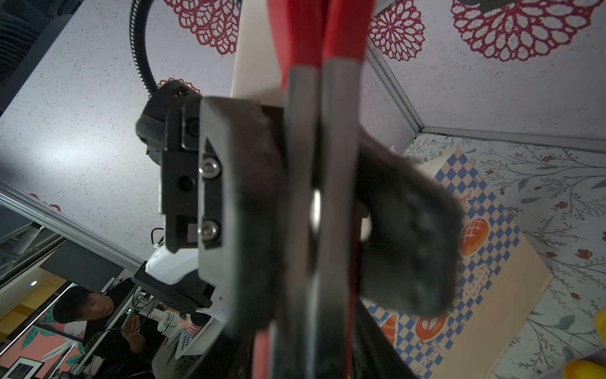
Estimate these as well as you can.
Q1. Which of these two is further from the camera: the point at x=383, y=133, the point at x=492, y=39?
A1. the point at x=383, y=133

Q2. Which of these two is further from the camera: the point at x=516, y=26, the point at x=242, y=42?
A2. the point at x=516, y=26

Q3. Which of these two is further from the camera: the point at x=59, y=178, the point at x=522, y=154?
A3. the point at x=59, y=178

Q4. Looking at this photo, what's the depth of the point at x=108, y=281?
A4. 0.781 m

Q5. Measure the straight-line distance from the point at x=522, y=154 to the point at x=108, y=281.
A5. 1.310 m

Q6. How far would I have to move to get from the point at x=242, y=42 to the point at x=516, y=26 in a straight line?
A6. 0.542 m

Q7. What's the spatial distance between the point at x=383, y=133 and the point at x=492, y=39?
A7. 0.412 m

